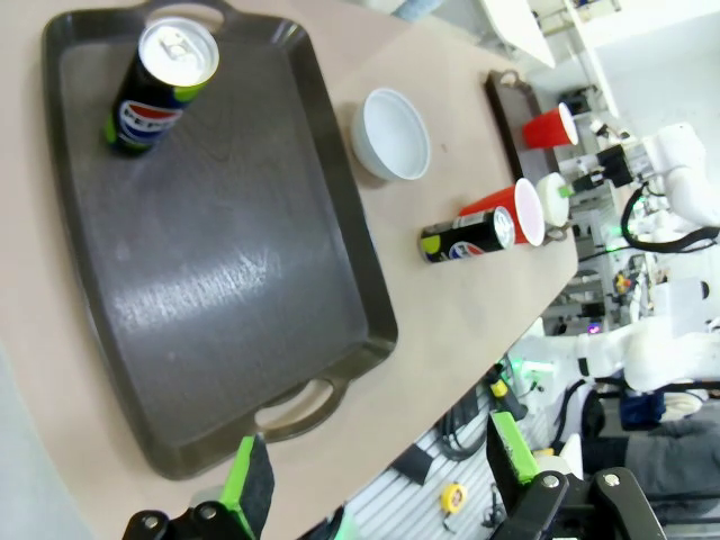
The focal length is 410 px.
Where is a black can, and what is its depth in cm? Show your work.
Location: (474, 235)
Edge pixels: (462, 217), (471, 256)
Size in pixels = √((471 - 462)² + (256 - 217)²) = 40 px
Actual size ≈ 4.8 cm
Distance = focal length × actual size / size in pixels = 410 × 4.8 / 40 = 49.2 cm
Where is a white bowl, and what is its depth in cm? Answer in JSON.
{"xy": [390, 141], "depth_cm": 50.3}
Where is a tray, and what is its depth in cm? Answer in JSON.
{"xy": [228, 267], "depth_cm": 33.3}
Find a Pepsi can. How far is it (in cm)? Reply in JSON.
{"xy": [176, 59], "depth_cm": 19.6}
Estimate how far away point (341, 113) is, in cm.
45.3
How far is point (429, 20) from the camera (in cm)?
66.3
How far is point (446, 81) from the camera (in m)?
0.65
